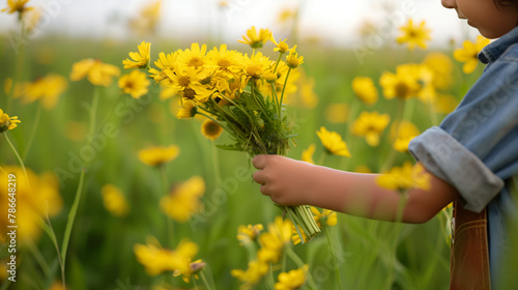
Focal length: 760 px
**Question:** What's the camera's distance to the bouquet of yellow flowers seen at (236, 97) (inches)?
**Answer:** 36.7

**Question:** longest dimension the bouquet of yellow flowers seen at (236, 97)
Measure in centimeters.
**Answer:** 31.0

